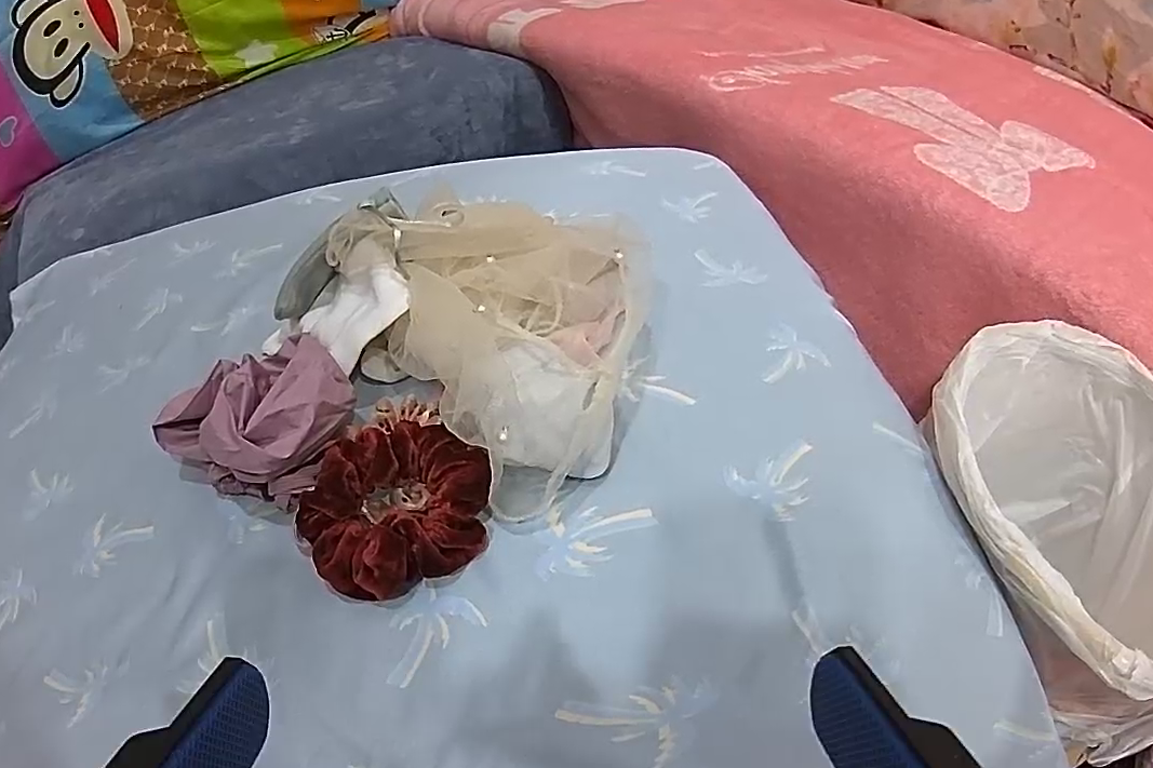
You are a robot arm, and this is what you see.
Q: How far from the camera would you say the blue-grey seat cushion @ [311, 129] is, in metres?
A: 0.680 metres
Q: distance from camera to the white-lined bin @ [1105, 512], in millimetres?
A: 355 millimetres
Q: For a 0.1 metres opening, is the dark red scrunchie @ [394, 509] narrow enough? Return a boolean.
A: true
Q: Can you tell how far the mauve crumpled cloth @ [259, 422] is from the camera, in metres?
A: 0.274 metres
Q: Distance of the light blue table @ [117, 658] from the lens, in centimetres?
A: 25.5 centimetres
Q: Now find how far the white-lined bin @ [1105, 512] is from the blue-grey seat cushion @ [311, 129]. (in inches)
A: 34.3 inches
